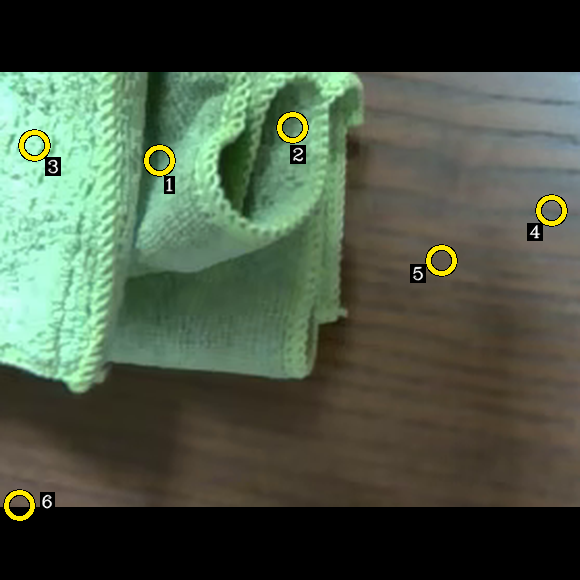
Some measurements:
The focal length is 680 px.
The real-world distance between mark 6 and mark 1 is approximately 119 mm.
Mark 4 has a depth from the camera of 169 mm.
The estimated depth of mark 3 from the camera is 167 mm.
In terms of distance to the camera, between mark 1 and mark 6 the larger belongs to mark 6.
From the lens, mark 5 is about 178 mm away.
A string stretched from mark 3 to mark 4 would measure 128 mm.
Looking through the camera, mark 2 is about 156 mm away.
